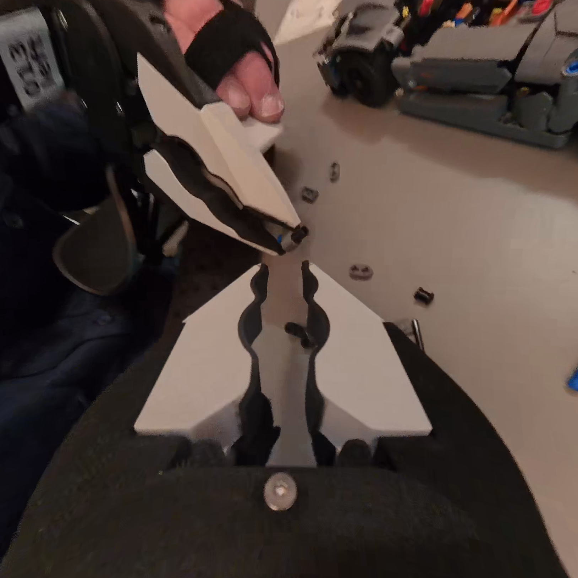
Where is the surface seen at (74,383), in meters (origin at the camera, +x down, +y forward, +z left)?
(0.074, 0.220, 0.168)

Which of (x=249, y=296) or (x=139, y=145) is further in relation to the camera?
(x=139, y=145)

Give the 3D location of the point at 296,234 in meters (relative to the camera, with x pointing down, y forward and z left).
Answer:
(-0.027, 0.140, -0.003)

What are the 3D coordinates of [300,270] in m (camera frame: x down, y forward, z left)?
(-0.014, 0.217, -0.008)

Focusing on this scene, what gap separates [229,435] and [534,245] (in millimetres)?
160

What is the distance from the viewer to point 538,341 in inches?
5.05

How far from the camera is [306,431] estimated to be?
176 millimetres

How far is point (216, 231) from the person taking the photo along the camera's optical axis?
0.261m

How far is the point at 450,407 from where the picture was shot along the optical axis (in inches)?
2.69

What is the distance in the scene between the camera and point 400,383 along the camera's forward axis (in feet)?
0.243

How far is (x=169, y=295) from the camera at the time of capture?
314 millimetres

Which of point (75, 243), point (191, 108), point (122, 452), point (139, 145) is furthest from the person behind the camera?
point (75, 243)

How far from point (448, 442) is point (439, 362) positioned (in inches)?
3.80

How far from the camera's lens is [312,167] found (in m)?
0.243

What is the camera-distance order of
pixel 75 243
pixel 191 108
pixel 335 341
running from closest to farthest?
pixel 335 341, pixel 191 108, pixel 75 243

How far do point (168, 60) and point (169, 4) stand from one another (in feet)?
0.178

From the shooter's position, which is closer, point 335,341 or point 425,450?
point 425,450

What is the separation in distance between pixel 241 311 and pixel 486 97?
172 millimetres

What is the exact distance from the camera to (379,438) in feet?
0.204

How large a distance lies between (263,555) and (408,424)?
0.129ft

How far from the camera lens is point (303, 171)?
24.9 cm

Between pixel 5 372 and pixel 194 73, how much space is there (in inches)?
10.19

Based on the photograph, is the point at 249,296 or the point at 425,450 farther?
the point at 249,296
